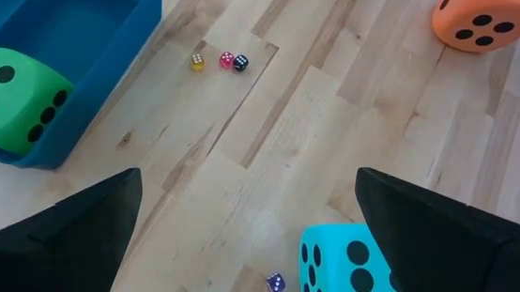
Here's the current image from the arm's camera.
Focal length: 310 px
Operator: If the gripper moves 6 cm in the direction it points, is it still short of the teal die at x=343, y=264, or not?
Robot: Yes.
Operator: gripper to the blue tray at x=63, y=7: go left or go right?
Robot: left
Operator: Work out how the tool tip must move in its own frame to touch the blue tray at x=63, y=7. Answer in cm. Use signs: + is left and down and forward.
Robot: (22, -7, 32)
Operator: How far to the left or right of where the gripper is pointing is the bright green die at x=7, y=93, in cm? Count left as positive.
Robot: 19
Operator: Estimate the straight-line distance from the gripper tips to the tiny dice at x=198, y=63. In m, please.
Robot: 0.27
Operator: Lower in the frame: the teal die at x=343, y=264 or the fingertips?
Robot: The teal die at x=343, y=264.
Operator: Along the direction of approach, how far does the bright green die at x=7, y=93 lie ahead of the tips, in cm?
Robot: 15
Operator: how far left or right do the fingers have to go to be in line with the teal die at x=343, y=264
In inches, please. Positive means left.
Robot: -3
